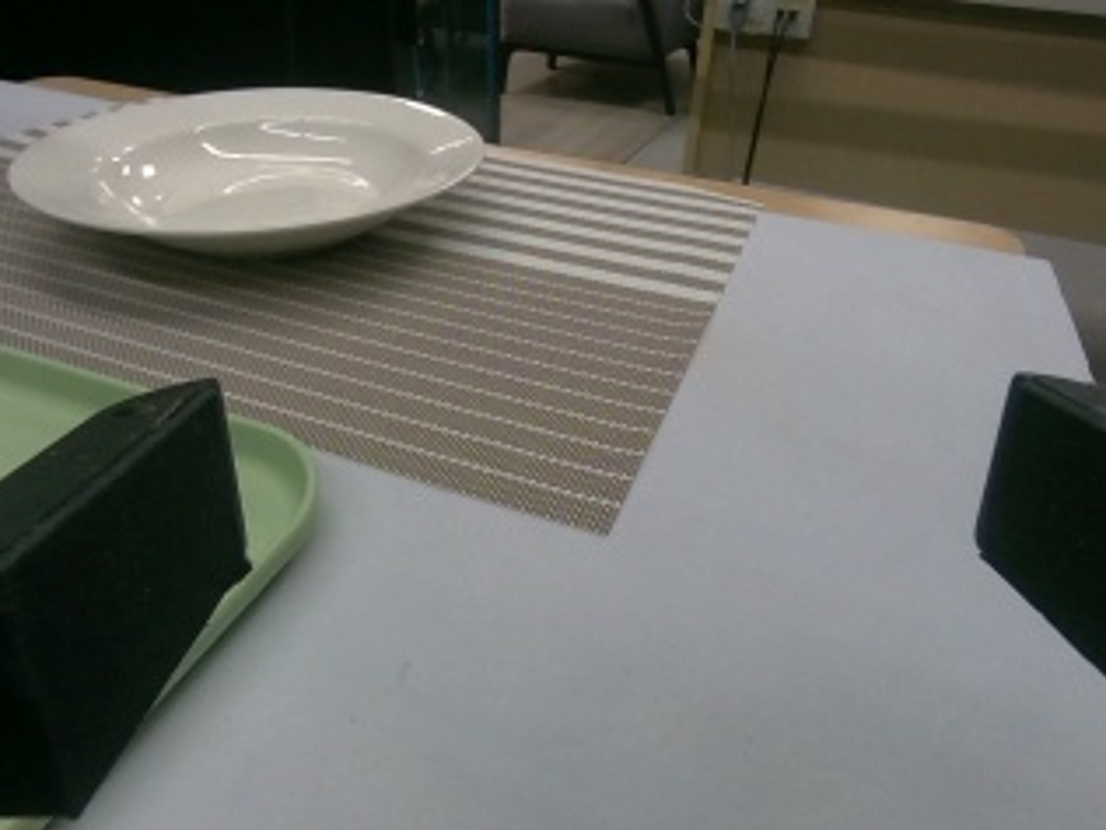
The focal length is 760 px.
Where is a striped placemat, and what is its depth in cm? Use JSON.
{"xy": [467, 348], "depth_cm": 29.3}
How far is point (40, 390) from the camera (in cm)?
24.8
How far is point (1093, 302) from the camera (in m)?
1.982
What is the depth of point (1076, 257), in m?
2.215
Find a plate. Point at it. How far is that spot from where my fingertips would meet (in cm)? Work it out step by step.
Where the fingertips would meet: at (615, 464), depth: about 11.2 cm
Plate: at (271, 169), depth: about 41.9 cm
Forward = object depth - fingertip depth = 41.9 - 11.2 = 30.7 cm
Right of the fingertips: about -16.6 cm
Down from the fingertips: about -14.5 cm
Straight-line distance = sqrt(forward^2 + right^2 + down^2) = sqrt(30.7^2 + (-16.6)^2 + (-14.5)^2) = 37.8 cm
